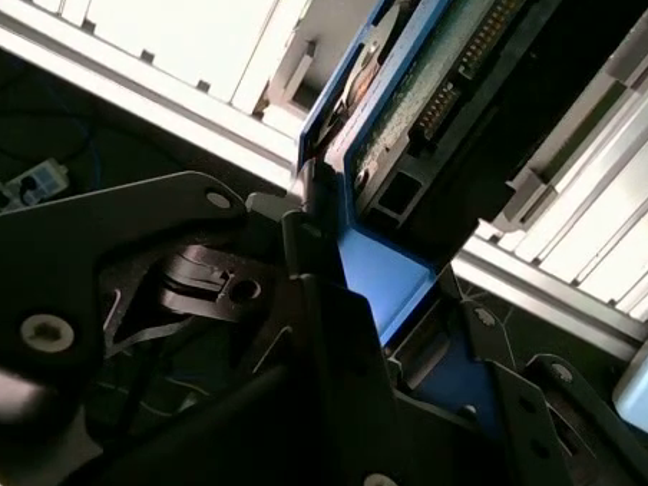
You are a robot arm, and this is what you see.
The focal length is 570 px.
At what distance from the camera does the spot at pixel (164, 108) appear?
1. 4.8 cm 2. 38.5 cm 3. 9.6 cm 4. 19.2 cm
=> 2
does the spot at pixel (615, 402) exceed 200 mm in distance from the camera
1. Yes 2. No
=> 1
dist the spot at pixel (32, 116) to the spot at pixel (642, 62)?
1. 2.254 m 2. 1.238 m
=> 2
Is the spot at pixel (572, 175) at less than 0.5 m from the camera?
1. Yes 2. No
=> 1
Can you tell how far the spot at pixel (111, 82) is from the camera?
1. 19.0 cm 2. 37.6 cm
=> 2
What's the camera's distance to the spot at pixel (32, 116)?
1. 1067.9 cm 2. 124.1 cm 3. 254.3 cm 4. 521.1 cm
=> 2
